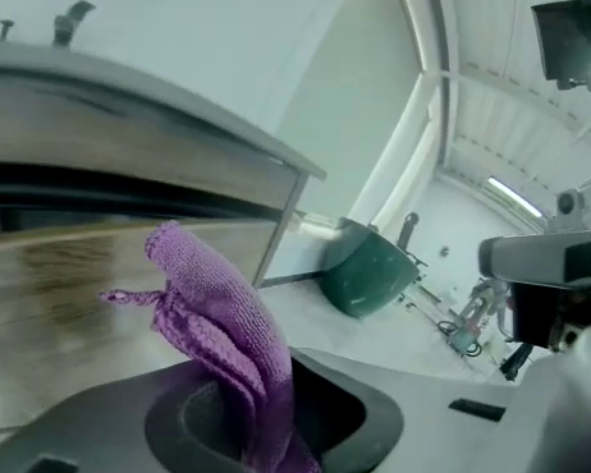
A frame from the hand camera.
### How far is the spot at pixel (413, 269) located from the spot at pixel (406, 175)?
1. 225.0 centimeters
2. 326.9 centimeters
1.

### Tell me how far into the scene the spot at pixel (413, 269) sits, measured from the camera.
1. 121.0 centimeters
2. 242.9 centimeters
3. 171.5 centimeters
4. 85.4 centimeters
1.

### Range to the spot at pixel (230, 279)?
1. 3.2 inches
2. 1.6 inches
1.

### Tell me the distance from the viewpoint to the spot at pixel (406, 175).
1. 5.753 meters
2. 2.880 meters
2.

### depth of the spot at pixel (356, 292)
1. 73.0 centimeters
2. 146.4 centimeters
2.

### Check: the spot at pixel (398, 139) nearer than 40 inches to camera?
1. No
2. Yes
1.

